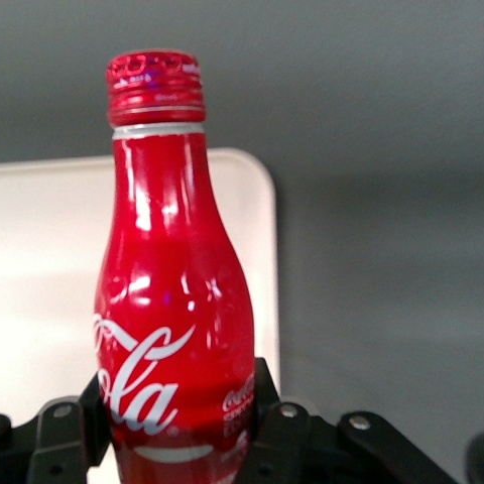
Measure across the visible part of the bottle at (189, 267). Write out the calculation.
Real size ≈ 3.7 cm
Endpoints: (102, 267), (240, 267)
Size in the image = 240 - 102 = 138 px
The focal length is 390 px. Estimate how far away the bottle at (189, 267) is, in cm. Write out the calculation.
Depth = focal length * real size / size in the image = 390 * 3.7 / 138 = 10.5 cm
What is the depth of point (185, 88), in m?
0.10
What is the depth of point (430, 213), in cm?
26.3
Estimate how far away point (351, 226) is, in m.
0.27
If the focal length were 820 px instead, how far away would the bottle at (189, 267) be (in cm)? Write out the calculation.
Depth = focal length * real size / size in the image = 820 * 3.7 / 138 = 22.0 cm
